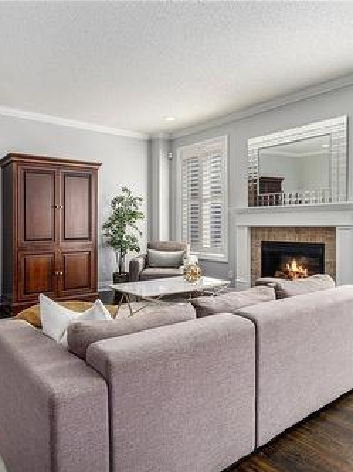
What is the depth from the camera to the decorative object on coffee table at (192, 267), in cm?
391.1
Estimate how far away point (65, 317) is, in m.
1.677
